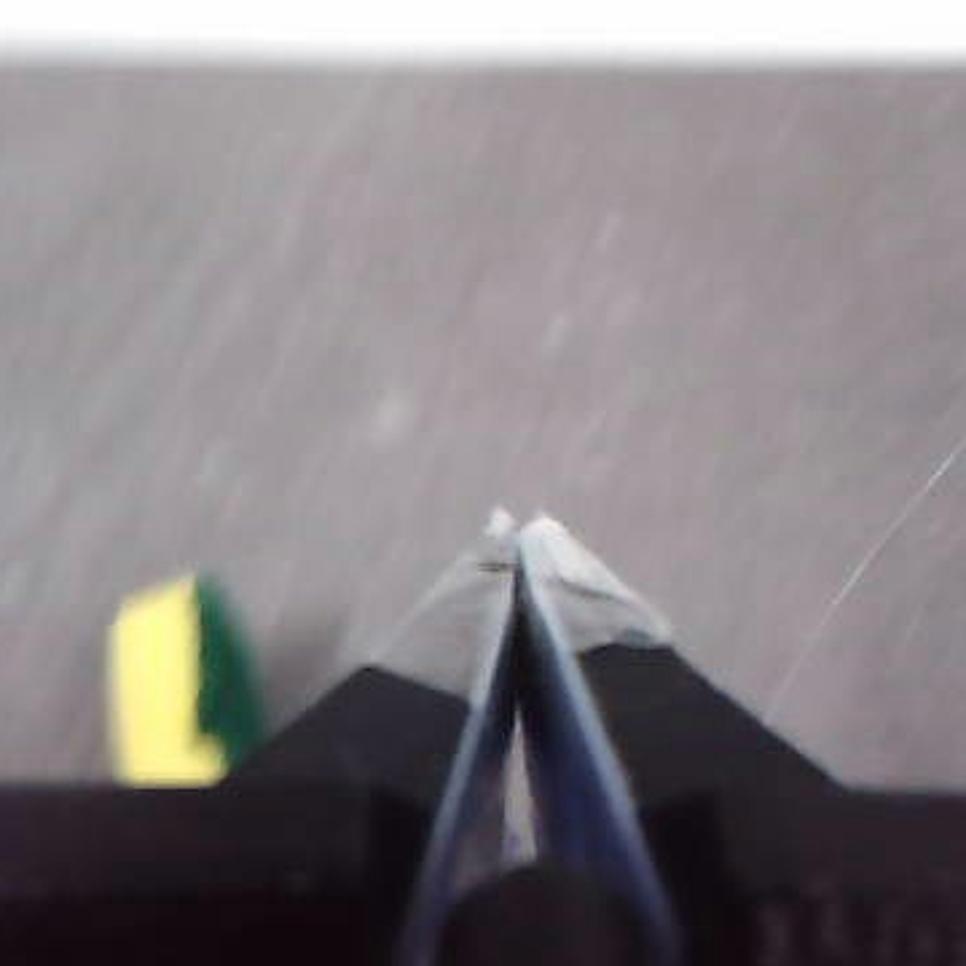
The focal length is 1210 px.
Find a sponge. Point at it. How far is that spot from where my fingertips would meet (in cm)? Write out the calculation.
Where the fingertips would meet: pixel (519, 554), depth ≈ 13.4 cm
Sponge: pixel (183, 682), depth ≈ 33.2 cm
Forward = object depth − fingertip depth = 33.2 − 13.4 = 19.8 cm
Right of the fingertips ≈ -9.2 cm
Down from the fingertips ≈ 7.3 cm
Total distance = √(forward² + right² + down²) = √(19.8² + (-9.2)² + 7.3²) = 23.0 cm
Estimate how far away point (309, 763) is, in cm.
8.1
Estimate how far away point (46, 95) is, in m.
0.777
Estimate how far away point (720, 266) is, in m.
0.586
